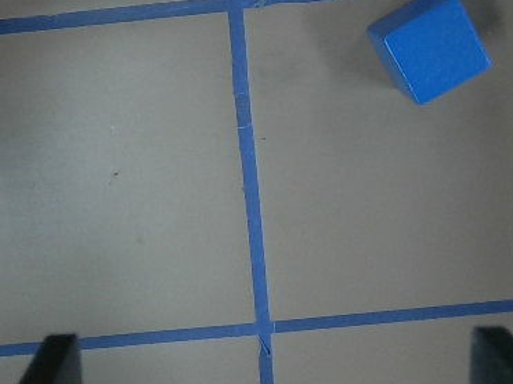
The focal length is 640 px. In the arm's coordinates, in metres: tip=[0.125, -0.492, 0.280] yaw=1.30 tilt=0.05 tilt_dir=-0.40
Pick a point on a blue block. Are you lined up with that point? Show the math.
Blue block: at (429, 44)
Spot straight below the gripper: (245, 130)
Error right in the image ≈ 0.108 m
Error up in the image ≈ 0.060 m
Image right, in the arm's axes = (cos(yaw), sin(yaw)) = (cos(1.30), sin(1.30)) = (0.267, 0.964)
Image up, in the arm's axes = (-sin(yaw), cos(yaw)) = (-0.964, 0.267)
Move = error right × image right + error up × image up = 0.108 × (0.267, 0.964) + 0.060 × (-0.964, 0.267) = (-0.029, 0.120) m
Goal = tip + move = (0.125, -0.492) + (-0.029, 0.120) = (0.096, -0.372) m
Length of the move = √((-0.029)² + 0.120²) = 0.123 m
Lined up (within 0.02 m)? 0.123 ≥ 0.02, so no
